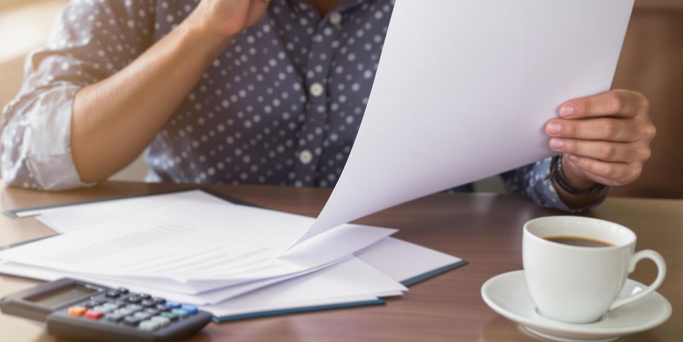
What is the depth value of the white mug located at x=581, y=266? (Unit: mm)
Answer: around 799 mm
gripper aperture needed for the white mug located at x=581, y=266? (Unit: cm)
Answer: around 7.7 cm
